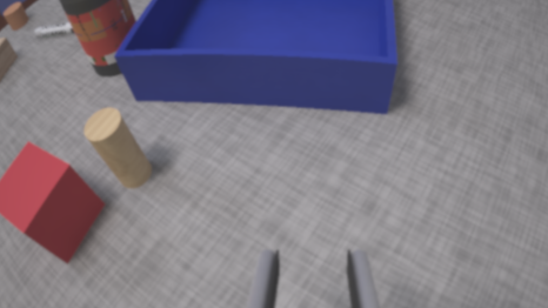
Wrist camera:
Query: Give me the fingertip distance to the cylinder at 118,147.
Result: 0.147 m
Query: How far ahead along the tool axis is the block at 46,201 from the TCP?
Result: 0.052 m
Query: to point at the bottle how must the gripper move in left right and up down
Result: Left 0.170 m, then up 0.113 m
